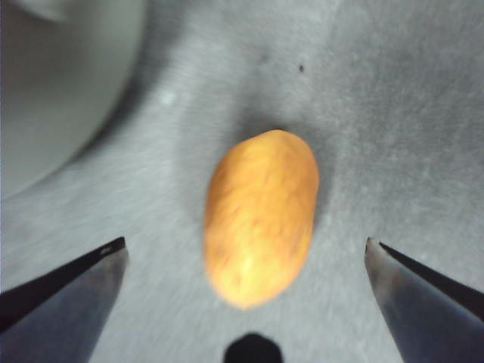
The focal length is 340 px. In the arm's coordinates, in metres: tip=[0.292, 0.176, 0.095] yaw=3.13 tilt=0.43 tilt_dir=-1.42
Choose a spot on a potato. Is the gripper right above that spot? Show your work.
Potato: pixel (260, 215)
Going straight down, the gripper lands at: (250, 240)
Gap right in the picture ≈ 0.004 m
Gap up in the picture ≈ 0.011 m
Picture right, in the arm's axes = (cos(yaw), sin(yaw)) = (cos(3.13), sin(3.13)) = (-1.000, 0.012)
Picture up, in the arm's axes = (-sin(yaw), cos(yaw)) = (-0.012, -1.000)
Move = gap right * picture right + gap up * picture up = 0.004 * (-1.000, 0.012) + 0.011 * (-0.012, -1.000) = (-0.004, -0.011) m
Target = tip + move = (0.292, 0.176) + (-0.004, -0.011) = (0.288, 0.165) m
Distance to move = sqrt((-0.004)^2 + (-0.011)^2) = 0.012 m
Lined up (within 0.02 m)? 0.012 < 0.02, so yes
